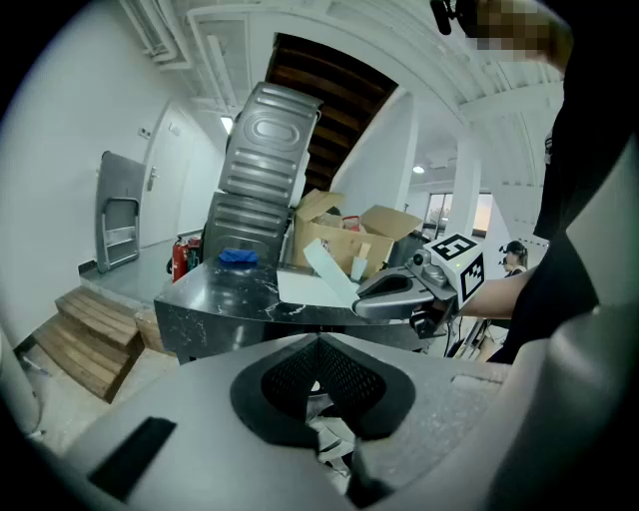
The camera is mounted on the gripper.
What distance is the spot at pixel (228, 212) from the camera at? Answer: It's roughly 83.8 cm from the lens.
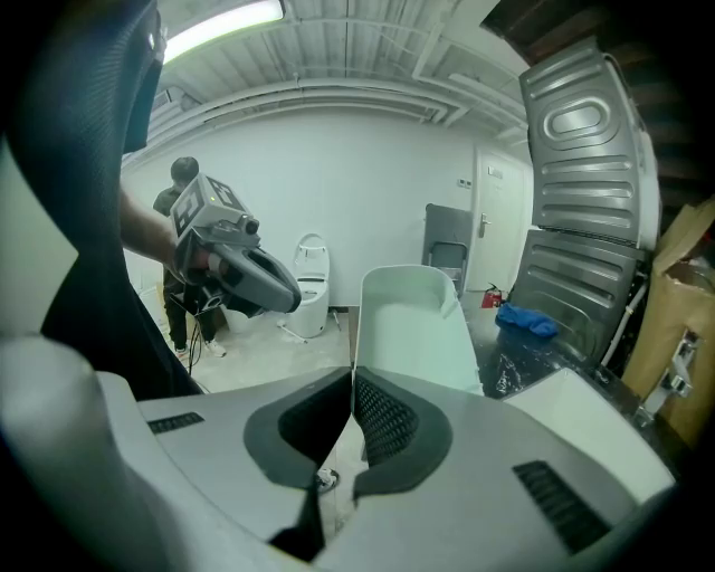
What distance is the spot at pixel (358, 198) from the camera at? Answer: It's roughly 179.2 cm from the lens.
